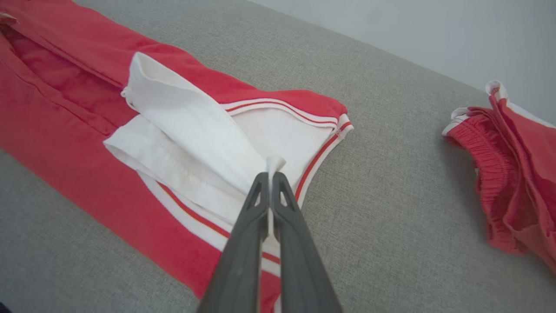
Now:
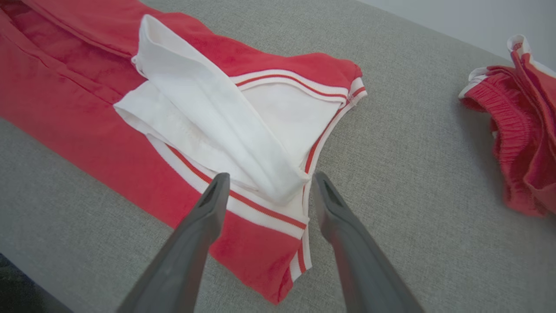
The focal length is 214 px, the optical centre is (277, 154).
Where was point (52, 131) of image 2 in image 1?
[42, 160]
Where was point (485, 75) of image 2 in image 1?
[466, 116]
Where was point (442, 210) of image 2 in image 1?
[426, 248]
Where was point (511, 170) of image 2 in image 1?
[491, 210]
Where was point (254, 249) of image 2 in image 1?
hidden
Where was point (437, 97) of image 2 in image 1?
[421, 133]
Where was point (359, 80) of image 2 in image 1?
[345, 116]
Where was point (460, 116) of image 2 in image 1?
[443, 153]
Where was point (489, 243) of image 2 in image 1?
[473, 282]
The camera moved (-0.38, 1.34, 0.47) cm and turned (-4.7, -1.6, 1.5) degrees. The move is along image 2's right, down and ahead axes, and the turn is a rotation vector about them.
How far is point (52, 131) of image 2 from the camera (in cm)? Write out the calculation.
In image 1: (42, 160)
Lens distortion: too large to triangulate
Estimated depth ≈ 15.2 cm
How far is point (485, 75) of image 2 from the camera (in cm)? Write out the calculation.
In image 1: (466, 116)
Lens distortion: too large to triangulate
Estimated depth ≈ 18.6 cm
